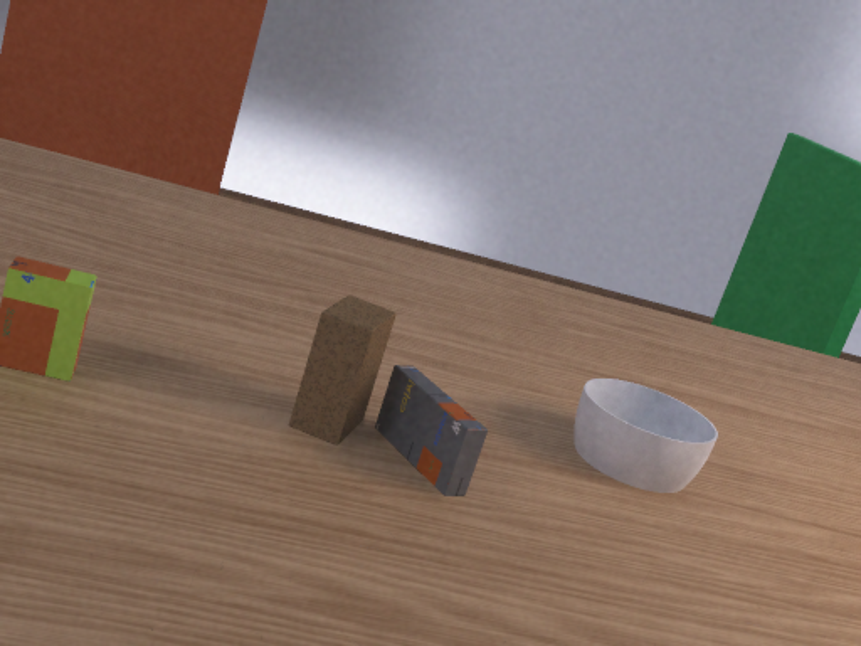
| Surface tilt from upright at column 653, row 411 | 5 degrees |
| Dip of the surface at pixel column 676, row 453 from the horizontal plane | 87 degrees |
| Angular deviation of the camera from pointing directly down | 73 degrees |
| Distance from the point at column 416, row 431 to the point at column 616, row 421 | 15 centimetres |
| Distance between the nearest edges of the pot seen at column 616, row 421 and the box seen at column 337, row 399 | 16 centimetres |
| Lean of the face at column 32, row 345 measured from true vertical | 0 degrees |
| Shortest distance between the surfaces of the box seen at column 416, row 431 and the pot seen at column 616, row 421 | 13 centimetres |
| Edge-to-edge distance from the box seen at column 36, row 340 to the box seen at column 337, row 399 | 14 centimetres |
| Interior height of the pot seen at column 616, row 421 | 4 centimetres |
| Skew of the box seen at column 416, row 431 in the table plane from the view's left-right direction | 57 degrees |
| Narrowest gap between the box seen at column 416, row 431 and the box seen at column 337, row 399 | 1 centimetre |
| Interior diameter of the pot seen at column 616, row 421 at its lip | 10 centimetres |
